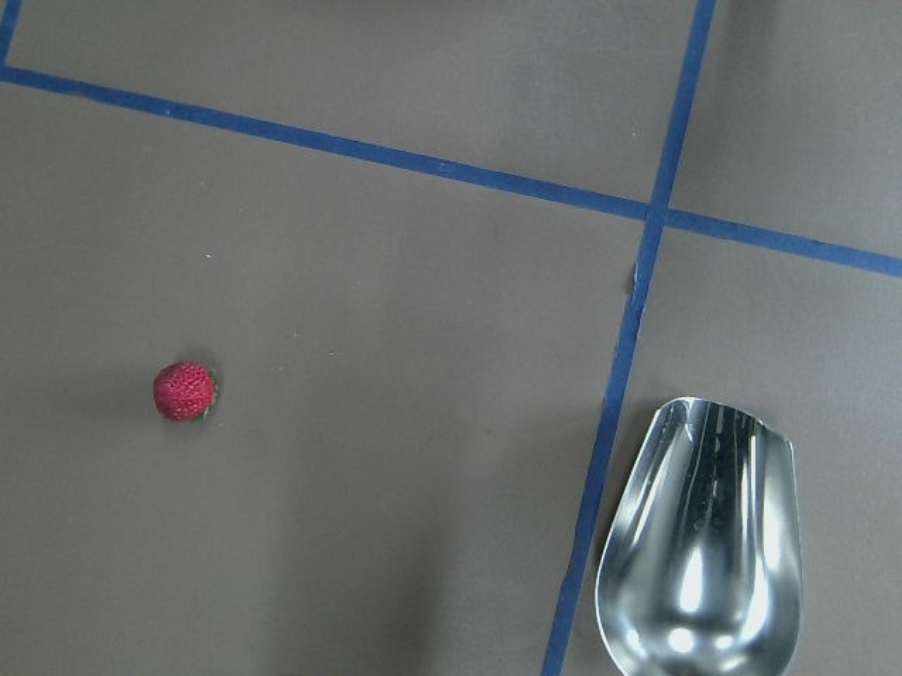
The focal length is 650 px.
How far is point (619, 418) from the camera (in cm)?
35.4
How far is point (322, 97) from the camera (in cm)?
37.6
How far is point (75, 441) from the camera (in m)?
0.370
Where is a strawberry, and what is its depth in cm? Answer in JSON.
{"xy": [183, 386], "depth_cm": 34.4}
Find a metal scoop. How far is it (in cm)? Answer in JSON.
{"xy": [699, 571], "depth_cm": 32.6}
